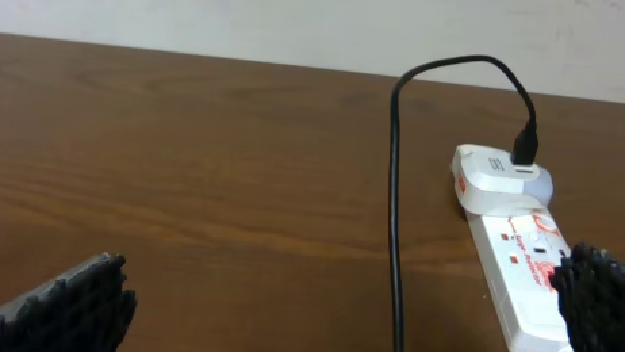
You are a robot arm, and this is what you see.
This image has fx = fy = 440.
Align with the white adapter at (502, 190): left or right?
Right.
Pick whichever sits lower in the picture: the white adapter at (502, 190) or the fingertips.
The fingertips.
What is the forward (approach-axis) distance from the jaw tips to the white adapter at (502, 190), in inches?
8.4 in.
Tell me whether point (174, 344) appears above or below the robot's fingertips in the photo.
Below.
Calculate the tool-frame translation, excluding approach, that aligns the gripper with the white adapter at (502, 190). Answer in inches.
5.0 in right, 4.2 in down.
